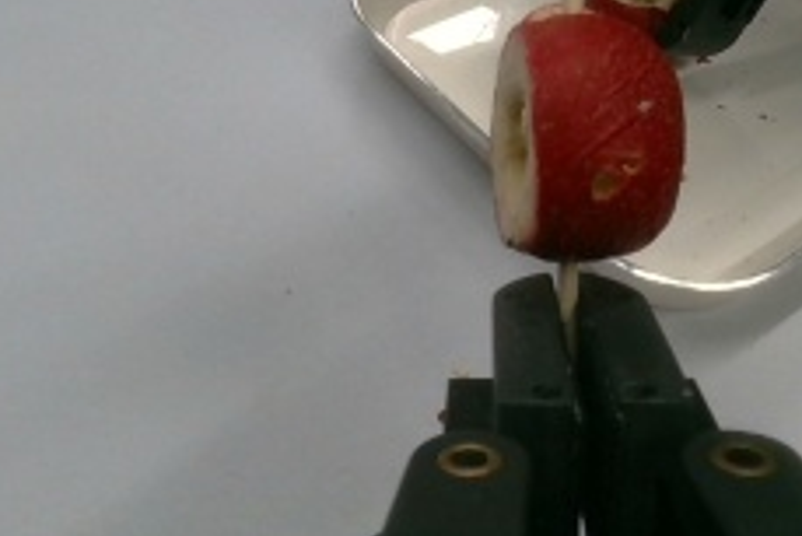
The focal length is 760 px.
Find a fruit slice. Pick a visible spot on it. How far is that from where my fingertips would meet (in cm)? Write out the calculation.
Where the fingertips would meet: at (548, 345), depth ~ 11.4 cm
Fruit slice: at (590, 99), depth ~ 7.1 cm
Forward = object depth - fingertip depth = 7.1 - 11.4 = -4.3 cm
Right of the fingertips ~ 0.0 cm
Down from the fingertips ~ -2.6 cm
Distance = sqrt(forward**2 + right**2 + down**2) = sqrt((-4.3)**2 + 0.0**2 + (-2.6)**2) = 5.0 cm
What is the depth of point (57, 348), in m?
0.16
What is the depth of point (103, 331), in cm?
16.7
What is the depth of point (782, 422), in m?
0.16
